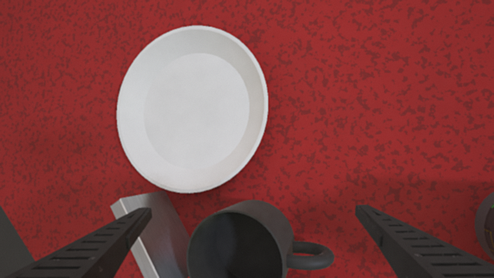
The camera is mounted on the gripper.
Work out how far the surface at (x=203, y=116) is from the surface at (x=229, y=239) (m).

0.12 m.

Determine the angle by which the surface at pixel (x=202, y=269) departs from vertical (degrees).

1°.

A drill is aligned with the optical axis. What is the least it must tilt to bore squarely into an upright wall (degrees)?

73°.

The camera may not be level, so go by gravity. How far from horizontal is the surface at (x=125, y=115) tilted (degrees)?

41°.

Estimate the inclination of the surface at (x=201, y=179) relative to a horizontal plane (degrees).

39°.

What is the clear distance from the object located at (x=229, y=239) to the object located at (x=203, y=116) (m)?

0.02 m.

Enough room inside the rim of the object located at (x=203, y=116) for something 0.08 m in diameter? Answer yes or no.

Yes.

